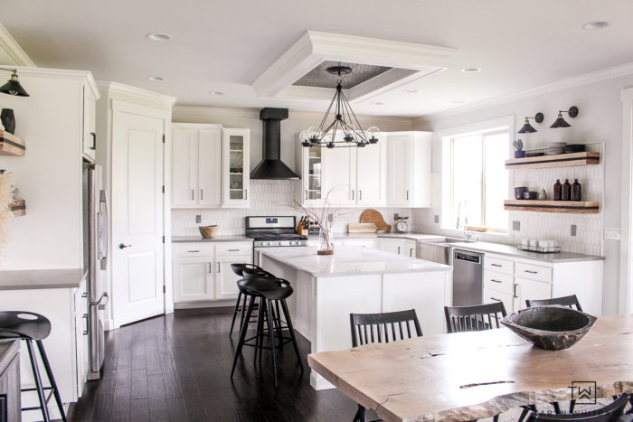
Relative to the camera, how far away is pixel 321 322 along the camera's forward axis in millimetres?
3695

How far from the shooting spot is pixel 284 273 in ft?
16.4

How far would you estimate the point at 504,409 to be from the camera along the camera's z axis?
1742 millimetres

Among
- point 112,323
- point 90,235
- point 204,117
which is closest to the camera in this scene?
point 90,235

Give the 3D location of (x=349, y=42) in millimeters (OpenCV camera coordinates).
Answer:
(255, -1304, 3729)

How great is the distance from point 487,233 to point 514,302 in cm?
136

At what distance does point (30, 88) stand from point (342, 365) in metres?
2.98

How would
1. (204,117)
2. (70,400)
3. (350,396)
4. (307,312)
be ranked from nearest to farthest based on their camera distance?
(350,396)
(70,400)
(307,312)
(204,117)

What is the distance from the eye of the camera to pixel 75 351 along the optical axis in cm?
313

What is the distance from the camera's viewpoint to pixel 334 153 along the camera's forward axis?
7.11m

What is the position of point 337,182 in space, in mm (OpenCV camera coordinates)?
(313, -426, 7121)

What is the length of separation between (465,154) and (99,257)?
16.7ft

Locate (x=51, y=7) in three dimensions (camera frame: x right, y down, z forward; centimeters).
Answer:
(-173, -133, 316)

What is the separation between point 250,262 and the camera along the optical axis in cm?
645

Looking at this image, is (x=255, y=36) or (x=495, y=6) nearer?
(x=495, y=6)

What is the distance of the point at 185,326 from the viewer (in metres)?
5.45

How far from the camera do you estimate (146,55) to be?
13.8ft

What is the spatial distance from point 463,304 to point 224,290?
301 centimetres

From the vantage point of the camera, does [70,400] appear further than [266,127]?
No

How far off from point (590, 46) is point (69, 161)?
4.15 metres

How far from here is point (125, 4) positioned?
311 centimetres

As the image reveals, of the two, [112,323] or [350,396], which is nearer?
[350,396]

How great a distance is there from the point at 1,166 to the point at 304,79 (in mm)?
2815
